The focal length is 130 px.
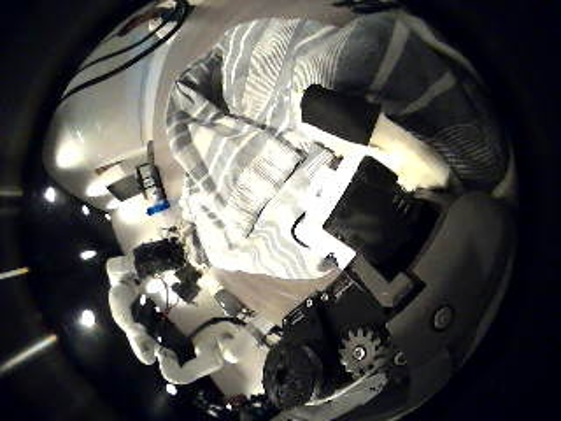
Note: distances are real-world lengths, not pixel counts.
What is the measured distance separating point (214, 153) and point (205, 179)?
4.7 centimetres

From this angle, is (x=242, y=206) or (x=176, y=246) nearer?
(x=242, y=206)

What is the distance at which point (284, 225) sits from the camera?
13.4cm

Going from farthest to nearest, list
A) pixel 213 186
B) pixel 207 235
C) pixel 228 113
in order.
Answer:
pixel 207 235 → pixel 213 186 → pixel 228 113

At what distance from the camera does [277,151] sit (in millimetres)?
106

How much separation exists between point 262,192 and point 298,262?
85mm

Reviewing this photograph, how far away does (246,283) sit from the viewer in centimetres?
32.0

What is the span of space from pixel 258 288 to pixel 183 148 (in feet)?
1.043

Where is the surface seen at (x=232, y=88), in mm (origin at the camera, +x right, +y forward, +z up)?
(-50, 113, 134)

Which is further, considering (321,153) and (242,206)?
(242,206)

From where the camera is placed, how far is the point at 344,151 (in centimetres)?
7.3

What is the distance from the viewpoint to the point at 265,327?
449 mm

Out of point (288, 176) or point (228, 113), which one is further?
point (228, 113)

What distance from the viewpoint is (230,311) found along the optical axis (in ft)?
4.897

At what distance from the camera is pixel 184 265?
34.3cm

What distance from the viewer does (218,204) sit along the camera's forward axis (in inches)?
7.29

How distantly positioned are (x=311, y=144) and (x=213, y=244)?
0.304 meters

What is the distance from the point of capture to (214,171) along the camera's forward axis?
167 millimetres

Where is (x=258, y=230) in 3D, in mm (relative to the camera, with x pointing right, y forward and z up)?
(-23, 168, -30)

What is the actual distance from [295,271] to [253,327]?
55.6 centimetres

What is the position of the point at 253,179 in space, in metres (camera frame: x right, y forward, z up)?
(-0.023, 0.133, 0.028)

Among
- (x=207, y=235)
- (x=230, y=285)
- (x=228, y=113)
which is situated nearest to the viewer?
(x=228, y=113)

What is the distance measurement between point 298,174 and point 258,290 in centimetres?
29.4
